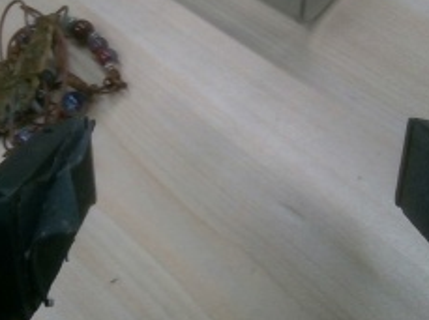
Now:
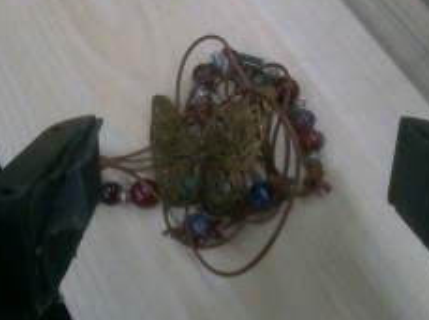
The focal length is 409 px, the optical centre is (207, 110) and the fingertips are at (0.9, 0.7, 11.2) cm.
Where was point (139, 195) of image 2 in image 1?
out of view
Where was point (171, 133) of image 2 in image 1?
out of view
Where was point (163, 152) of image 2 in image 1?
out of view
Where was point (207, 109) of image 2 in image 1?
[18, 51]
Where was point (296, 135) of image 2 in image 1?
[95, 55]
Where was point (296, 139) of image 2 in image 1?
[95, 58]
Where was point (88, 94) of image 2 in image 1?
out of view
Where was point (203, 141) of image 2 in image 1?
[16, 72]
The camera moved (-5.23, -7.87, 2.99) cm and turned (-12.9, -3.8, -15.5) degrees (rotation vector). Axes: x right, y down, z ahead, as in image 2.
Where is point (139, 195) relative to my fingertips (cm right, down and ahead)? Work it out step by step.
Match in image 1: out of view, so can't triangulate
Estimated depth ≈ 13.1 cm
Right of the camera = (x − centre x) × depth ÷ focal length = (139 − 207) × 13.1 ÷ 409 = -2.2 cm
Down from the camera = (y − centre y) × depth ÷ focal length = (195 − 110) × 13.1 ÷ 409 = 2.7 cm
From the fingertips = (right, down, depth) − fingertips = (-2.2, 2.7, 13.1) − (0.9, 0.7, 11.2) = (-3.1, 2.0, 1.9) cm
If I closed now, would that point be between the fingertips? no
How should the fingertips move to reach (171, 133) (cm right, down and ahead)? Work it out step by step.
Match in image 1: out of view, so can't triangulate
Estimated depth ≈ 13.3 cm
Right of the camera = (x − centre x) × depth ÷ focal length = (171 − 207) × 13.3 ÷ 409 = -1.2 cm
Down from the camera = (y − centre y) × depth ÷ focal length = (133 − 110) × 13.3 ÷ 409 = 0.7 cm
From the fingertips = (right, down, depth) − fingertips = (-1.2, 0.7, 13.3) − (0.9, 0.7, 11.2) = (-2.1, 0.0, 2.1) cm
If I closed now, would that point be between the fingertips? no
